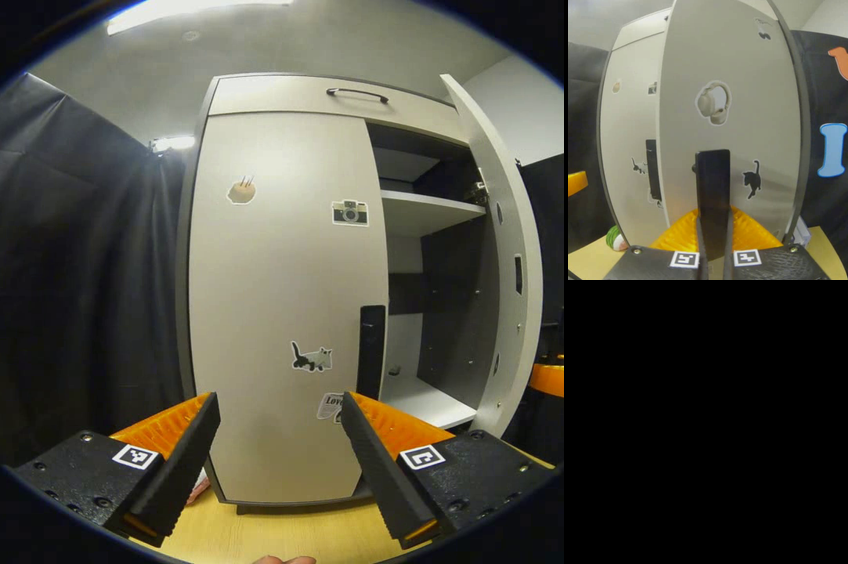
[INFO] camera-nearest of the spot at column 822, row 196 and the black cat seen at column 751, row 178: the black cat seen at column 751, row 178
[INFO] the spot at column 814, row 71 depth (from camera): 0.59 m
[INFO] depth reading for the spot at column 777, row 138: 0.17 m
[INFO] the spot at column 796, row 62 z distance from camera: 0.17 m
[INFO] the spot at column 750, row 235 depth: 0.09 m
